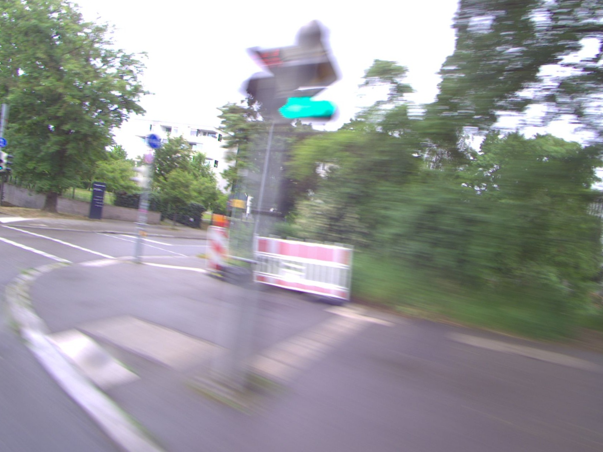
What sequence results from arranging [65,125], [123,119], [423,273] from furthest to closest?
[123,119], [65,125], [423,273]

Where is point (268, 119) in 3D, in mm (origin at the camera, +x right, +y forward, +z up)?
(-263, 3091, 838)

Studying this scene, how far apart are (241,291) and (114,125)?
21053 mm

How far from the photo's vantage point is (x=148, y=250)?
15.8 meters

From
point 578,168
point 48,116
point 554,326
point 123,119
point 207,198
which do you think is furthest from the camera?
point 207,198

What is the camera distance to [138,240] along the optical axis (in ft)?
61.6

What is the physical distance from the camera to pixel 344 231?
1052 centimetres

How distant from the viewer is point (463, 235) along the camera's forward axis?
6384 mm

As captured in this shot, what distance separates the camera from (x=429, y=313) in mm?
6468

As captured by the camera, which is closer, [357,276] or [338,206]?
[357,276]

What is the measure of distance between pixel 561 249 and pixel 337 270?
432 cm

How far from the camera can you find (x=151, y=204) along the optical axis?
30.9m

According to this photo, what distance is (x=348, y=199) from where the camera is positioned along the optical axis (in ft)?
35.3

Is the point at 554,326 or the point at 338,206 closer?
the point at 554,326

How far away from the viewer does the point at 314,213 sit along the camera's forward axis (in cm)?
1126

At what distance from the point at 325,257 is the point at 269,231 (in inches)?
153

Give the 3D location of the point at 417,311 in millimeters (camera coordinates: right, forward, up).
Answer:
(2092, 6562, -1483)

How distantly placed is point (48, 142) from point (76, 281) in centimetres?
1849

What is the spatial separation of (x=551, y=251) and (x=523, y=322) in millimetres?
2124

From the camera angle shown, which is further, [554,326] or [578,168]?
[578,168]

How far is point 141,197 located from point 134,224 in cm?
593

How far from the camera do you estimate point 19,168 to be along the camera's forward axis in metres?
20.9

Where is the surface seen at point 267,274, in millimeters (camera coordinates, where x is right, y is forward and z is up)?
(-295, 3255, -410)
